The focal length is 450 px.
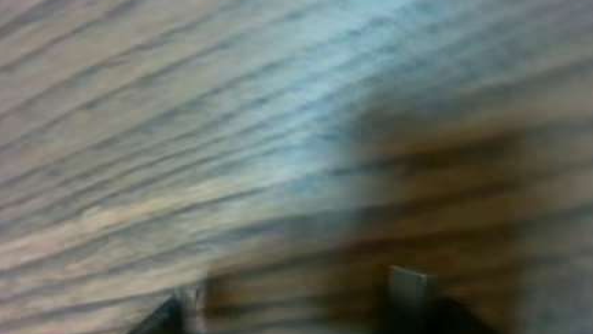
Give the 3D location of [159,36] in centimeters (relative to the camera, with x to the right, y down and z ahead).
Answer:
(-3.2, -3.1, 10.6)

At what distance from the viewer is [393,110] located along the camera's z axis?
9.6 cm

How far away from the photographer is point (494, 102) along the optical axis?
0.091 meters

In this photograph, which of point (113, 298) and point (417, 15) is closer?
point (417, 15)

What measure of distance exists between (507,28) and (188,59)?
0.232 ft

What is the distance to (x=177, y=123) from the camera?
107mm

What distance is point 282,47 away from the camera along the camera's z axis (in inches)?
3.93

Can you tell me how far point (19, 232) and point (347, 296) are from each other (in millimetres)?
86

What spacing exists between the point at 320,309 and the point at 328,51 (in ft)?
0.194

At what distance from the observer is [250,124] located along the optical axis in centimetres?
10.3

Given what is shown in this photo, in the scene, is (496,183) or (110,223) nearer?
(496,183)

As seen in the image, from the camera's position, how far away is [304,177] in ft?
0.334

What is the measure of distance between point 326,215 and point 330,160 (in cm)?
1.3

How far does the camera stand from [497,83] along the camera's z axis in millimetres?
91

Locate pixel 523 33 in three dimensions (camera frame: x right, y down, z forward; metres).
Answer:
(0.047, -0.028, 0.088)

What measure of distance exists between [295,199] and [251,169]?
1.2 centimetres

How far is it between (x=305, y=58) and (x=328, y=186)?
29mm

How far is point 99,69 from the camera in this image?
110 millimetres

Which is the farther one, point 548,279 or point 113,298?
point 113,298

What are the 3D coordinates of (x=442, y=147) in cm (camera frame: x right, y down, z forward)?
(3.2, -0.4, 9.4)

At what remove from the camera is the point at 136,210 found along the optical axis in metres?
0.112
